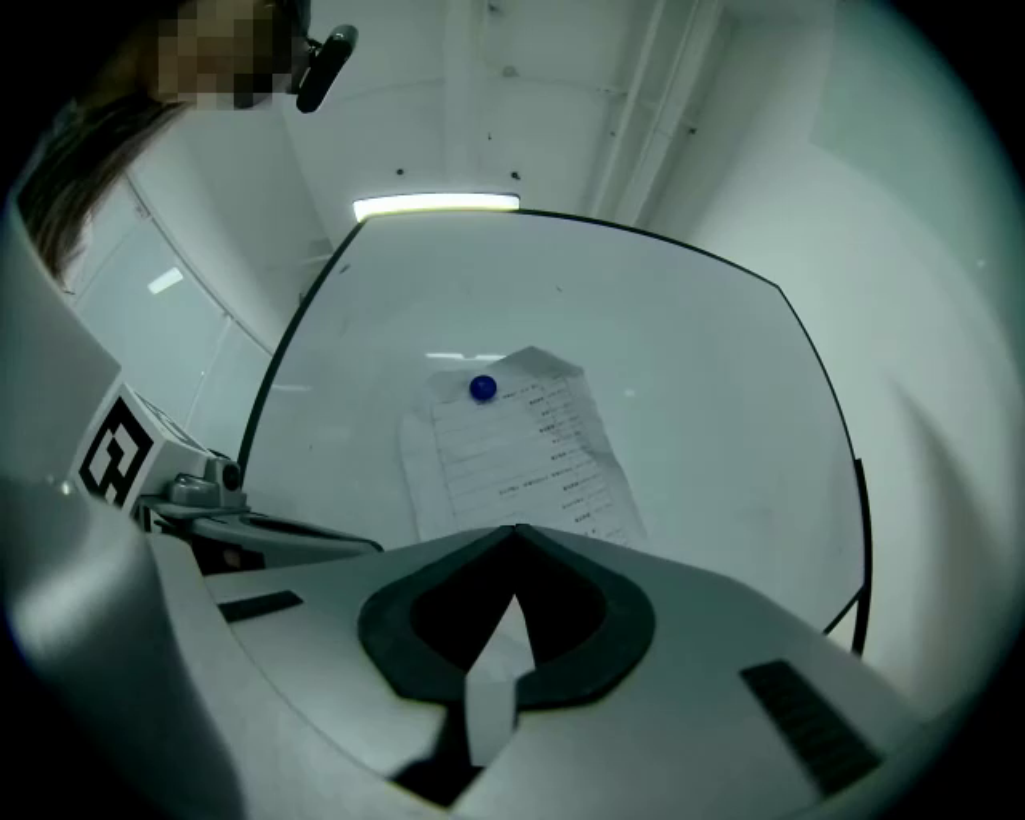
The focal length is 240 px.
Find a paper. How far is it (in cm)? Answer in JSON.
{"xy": [529, 457], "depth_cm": 24.1}
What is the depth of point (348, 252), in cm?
36.8
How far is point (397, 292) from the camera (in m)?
0.33
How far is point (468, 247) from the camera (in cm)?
38.0
